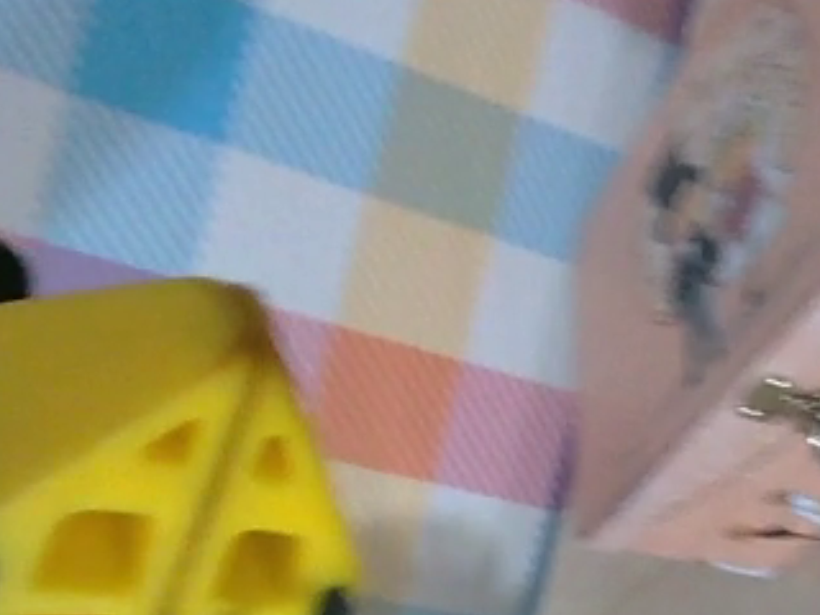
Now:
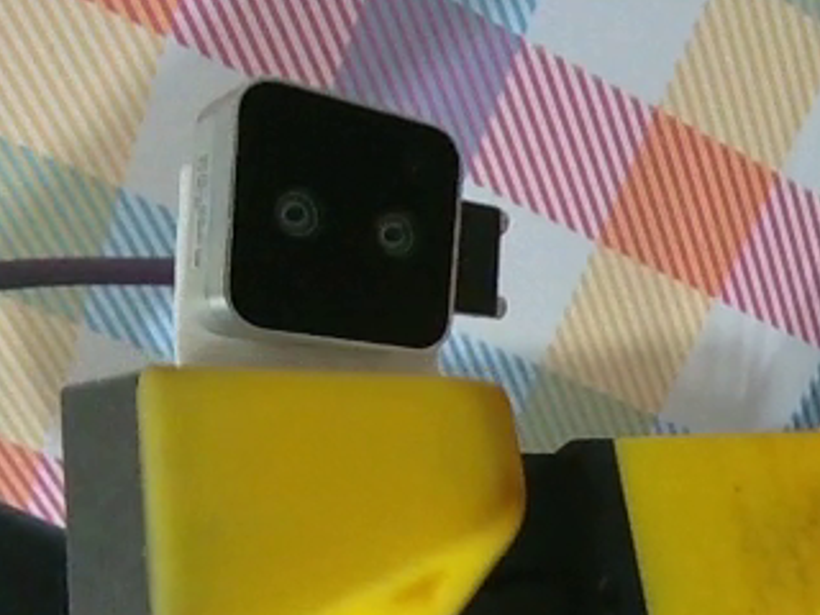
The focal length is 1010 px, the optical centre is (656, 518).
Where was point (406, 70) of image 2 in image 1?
hidden
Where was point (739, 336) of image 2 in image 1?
[457, 512]
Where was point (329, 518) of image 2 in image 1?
moved
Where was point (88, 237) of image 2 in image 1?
out of view
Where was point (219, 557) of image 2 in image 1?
moved
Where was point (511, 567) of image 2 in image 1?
out of view
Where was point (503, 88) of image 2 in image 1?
hidden
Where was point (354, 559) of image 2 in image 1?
moved
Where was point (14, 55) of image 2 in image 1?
out of view
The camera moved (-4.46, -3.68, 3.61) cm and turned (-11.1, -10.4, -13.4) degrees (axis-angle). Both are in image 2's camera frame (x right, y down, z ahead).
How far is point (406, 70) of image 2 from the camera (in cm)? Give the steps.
Match in image 1: hidden, so can't triangulate
Depth by eye ≈ 57.4 cm
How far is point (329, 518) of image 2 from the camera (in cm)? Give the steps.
Match in image 1: it moved, so can't triangulate
Depth by eye ≈ 9.2 cm
